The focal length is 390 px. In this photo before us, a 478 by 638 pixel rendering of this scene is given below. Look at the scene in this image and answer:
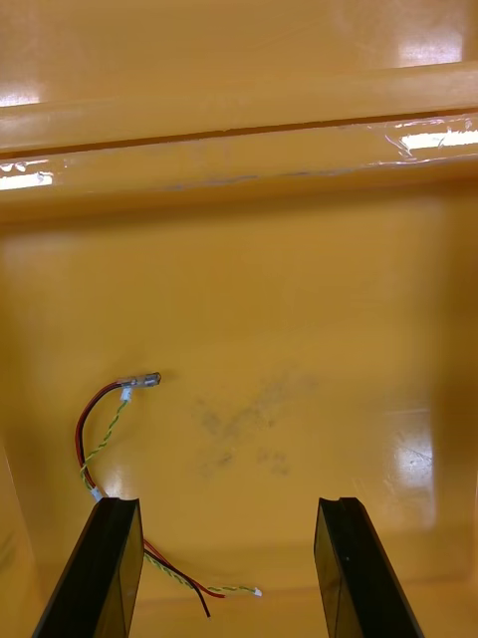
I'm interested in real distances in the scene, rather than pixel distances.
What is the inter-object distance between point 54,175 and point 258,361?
0.464ft

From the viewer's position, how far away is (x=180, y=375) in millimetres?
231

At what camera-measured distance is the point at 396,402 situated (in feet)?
0.781

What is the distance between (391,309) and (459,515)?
154mm

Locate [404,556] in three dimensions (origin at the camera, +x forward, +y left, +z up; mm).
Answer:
(268, -120, -164)

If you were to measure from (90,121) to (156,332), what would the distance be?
0.381 feet

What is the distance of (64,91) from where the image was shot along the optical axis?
0.193 m

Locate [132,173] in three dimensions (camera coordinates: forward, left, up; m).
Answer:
(0.143, 0.036, 0.053)

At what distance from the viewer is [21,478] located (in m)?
0.248

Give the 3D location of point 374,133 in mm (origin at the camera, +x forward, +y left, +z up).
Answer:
(140, -52, 67)

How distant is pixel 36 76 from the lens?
19.2 centimetres

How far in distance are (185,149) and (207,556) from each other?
0.838 feet

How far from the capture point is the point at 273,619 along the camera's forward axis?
0.263 m

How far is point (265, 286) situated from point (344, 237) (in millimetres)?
50

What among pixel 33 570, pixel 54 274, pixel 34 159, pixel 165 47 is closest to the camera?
pixel 34 159

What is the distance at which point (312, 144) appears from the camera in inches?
5.56

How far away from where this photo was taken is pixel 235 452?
24.5cm

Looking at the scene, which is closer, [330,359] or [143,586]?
[330,359]

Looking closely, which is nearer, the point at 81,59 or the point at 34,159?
the point at 34,159

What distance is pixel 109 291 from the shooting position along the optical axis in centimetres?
21.8

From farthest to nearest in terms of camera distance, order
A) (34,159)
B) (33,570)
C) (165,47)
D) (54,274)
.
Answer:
1. (33,570)
2. (54,274)
3. (165,47)
4. (34,159)

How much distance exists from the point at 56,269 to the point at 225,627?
257 mm

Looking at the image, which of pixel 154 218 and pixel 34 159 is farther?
pixel 154 218
